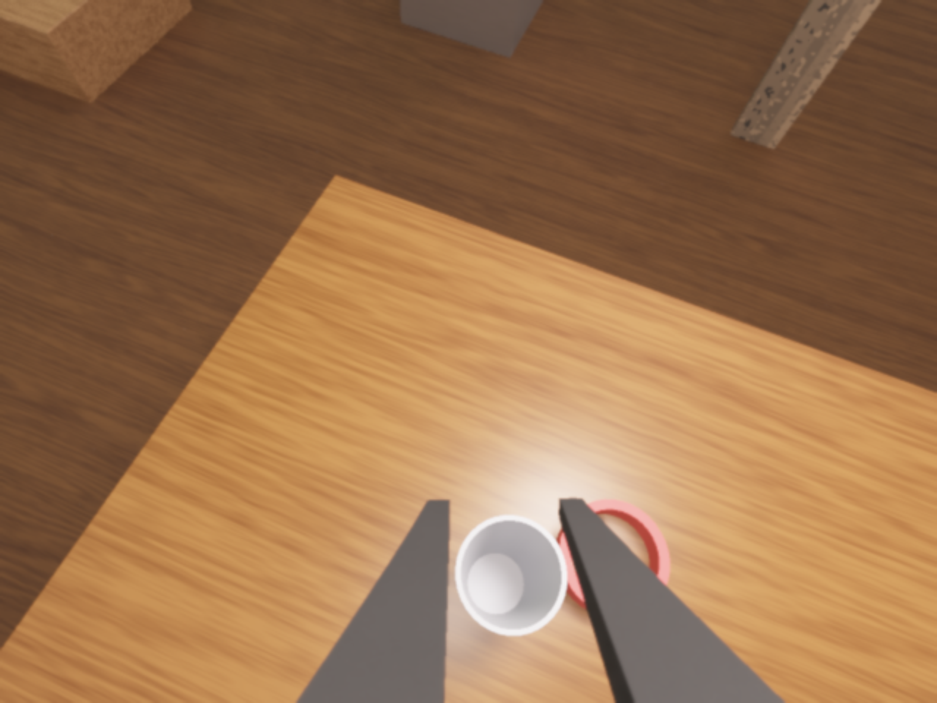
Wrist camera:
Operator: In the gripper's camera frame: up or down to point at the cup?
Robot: down
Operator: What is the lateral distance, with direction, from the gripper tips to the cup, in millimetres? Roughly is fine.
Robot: right 32 mm
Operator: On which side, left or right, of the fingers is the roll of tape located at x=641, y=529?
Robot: right
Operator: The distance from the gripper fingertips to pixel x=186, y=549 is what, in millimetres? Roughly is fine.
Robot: approx. 431 mm
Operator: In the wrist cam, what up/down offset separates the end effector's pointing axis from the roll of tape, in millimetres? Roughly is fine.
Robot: down 198 mm
